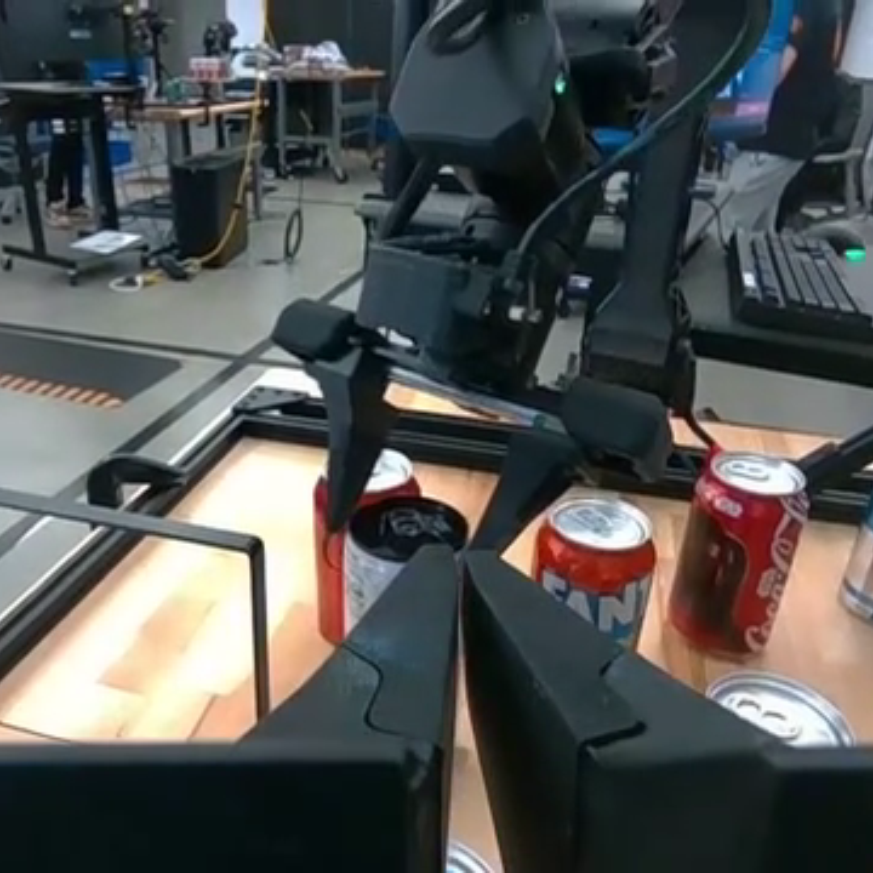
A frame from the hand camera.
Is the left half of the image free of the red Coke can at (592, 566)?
yes
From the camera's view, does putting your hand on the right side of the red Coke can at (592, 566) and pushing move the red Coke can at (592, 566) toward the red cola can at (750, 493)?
no
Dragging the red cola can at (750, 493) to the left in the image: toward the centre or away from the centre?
toward the centre
